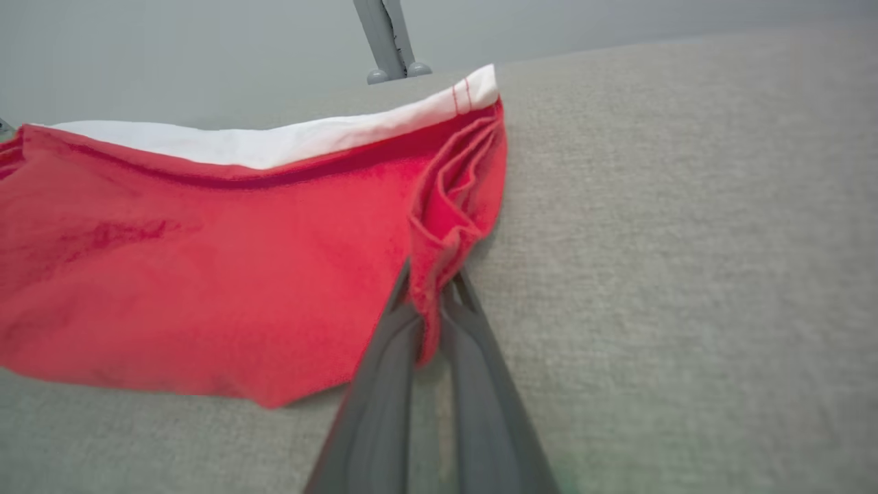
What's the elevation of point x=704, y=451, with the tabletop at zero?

Approximately 0.0 cm.

